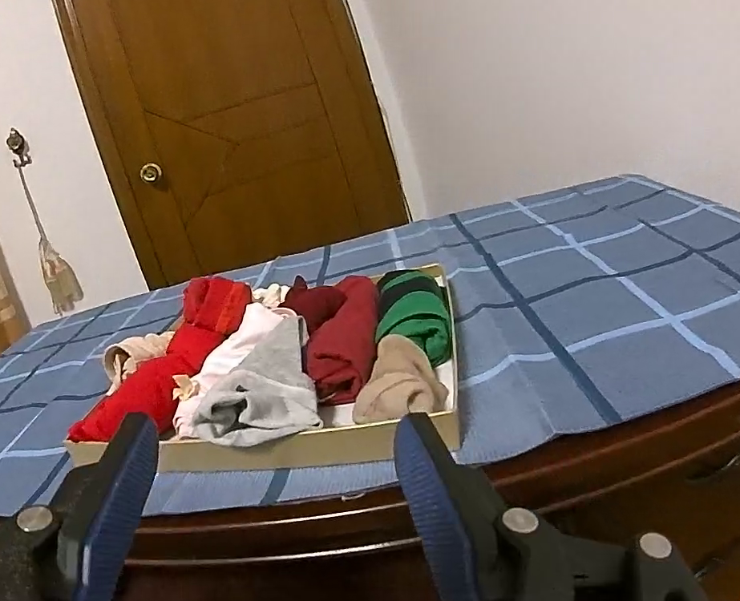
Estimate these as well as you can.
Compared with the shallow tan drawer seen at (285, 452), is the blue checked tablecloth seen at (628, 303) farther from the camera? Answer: yep
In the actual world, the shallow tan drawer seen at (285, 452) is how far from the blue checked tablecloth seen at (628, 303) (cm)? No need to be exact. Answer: roughly 29 centimeters
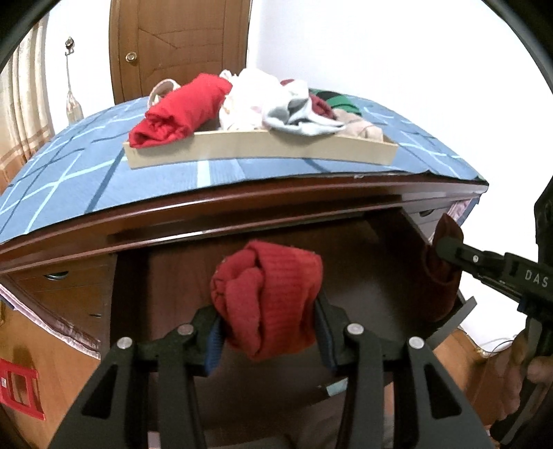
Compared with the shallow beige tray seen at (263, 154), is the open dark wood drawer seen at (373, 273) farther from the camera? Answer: yep
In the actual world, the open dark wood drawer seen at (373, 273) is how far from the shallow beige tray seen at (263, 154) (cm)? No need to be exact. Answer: roughly 23 centimeters
